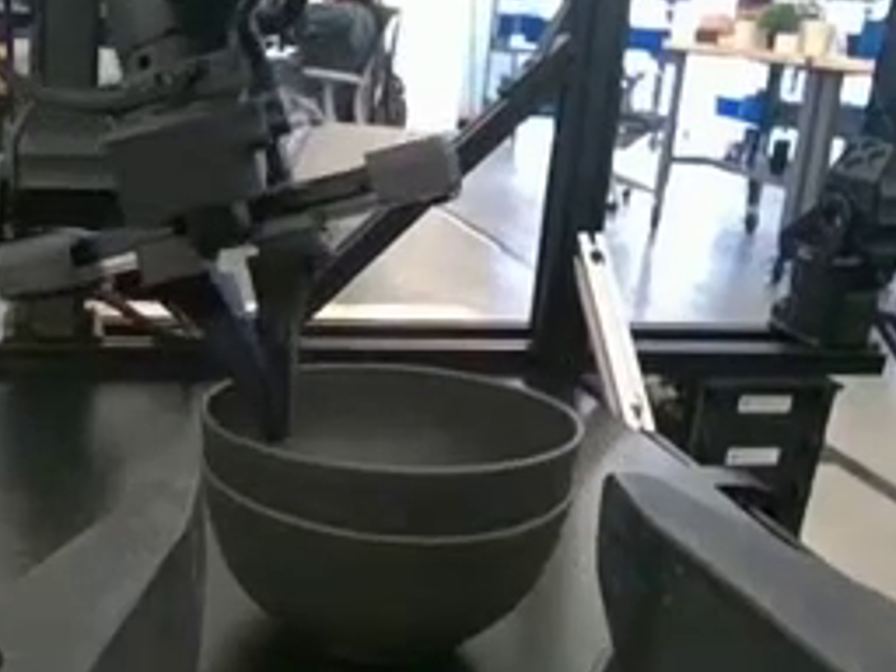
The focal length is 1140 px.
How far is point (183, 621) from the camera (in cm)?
9.3
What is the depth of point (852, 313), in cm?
89.5
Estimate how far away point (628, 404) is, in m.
0.753
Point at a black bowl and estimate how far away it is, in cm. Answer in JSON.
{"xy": [383, 600], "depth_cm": 40.1}
